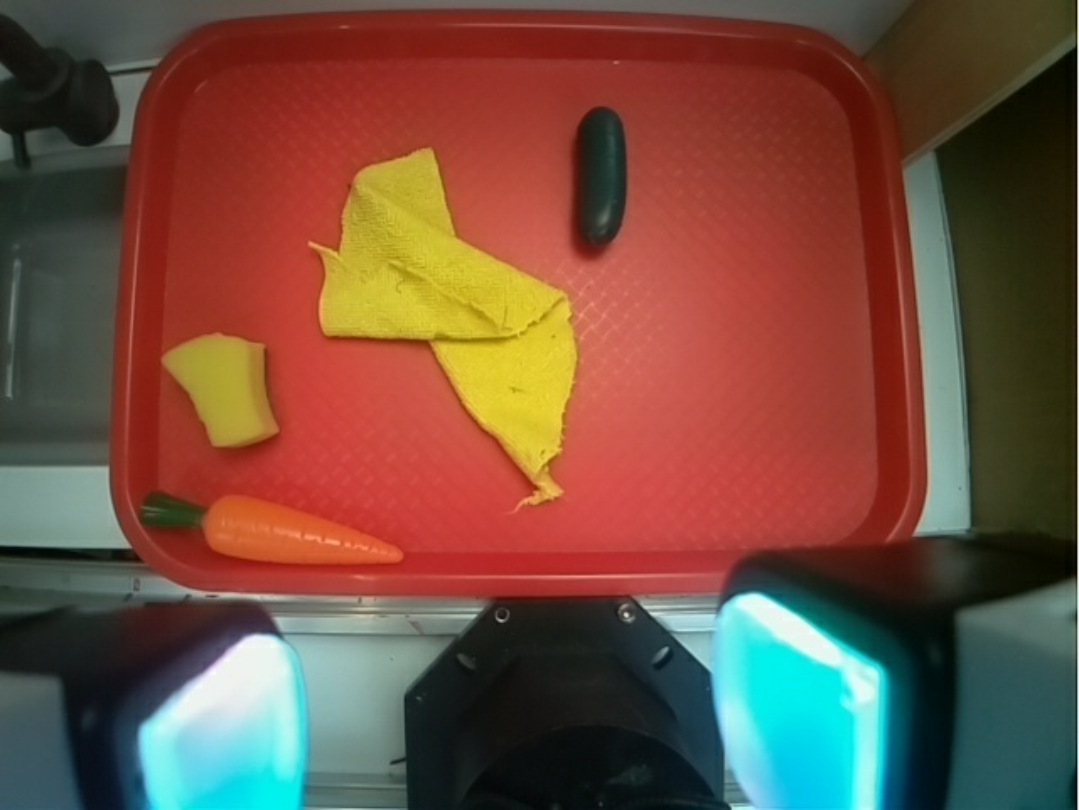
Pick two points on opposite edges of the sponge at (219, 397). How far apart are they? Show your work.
Actual span ≈ 5.9 cm
Edges: (210, 335), (227, 445)
Span in the image = √((227 − 210)² + (445 − 335)²) = 111 px
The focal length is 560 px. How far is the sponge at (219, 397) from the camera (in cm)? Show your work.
Depth = focal length × actual span / span in the image = 560 × 5.9 / 111 = 29.8 cm
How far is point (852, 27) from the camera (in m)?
0.310
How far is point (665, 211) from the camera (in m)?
0.319
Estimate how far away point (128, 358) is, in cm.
28.8
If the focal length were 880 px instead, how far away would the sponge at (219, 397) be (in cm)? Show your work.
Depth = focal length × actual span / span in the image = 880 × 5.9 / 111 = 46.8 cm
